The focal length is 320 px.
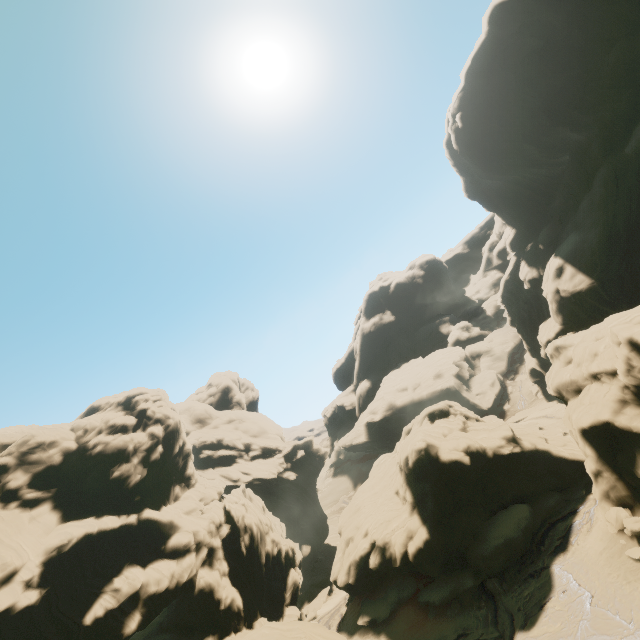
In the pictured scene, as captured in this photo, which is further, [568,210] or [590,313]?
[568,210]

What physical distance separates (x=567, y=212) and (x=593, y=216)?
7285mm

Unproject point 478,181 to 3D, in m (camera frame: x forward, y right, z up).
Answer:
(49.41, 24.47, 21.38)

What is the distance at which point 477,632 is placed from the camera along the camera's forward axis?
2323 cm

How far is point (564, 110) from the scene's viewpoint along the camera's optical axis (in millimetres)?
35156

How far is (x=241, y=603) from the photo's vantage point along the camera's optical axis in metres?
32.1

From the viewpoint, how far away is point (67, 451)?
39188 millimetres

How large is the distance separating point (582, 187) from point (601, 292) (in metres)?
14.5

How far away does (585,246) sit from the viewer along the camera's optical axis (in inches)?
1391

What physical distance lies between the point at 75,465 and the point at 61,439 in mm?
3813

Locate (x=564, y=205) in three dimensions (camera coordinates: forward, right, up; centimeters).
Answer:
(4175, 3190, 1494)

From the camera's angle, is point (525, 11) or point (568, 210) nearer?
point (525, 11)

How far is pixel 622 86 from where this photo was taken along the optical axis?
31.4m

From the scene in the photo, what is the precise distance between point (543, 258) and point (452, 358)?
34.7m

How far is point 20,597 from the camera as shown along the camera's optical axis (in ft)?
86.2

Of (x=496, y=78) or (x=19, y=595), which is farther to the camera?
(x=496, y=78)

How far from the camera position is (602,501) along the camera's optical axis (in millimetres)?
23719

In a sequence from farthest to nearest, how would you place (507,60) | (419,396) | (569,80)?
1. (419,396)
2. (507,60)
3. (569,80)

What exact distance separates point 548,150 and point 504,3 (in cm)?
1657

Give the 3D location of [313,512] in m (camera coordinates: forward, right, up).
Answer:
(59.47, -1.21, -35.77)

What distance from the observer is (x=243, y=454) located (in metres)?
64.6

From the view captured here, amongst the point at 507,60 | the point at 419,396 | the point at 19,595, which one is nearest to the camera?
the point at 19,595

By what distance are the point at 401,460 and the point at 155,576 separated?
26817mm
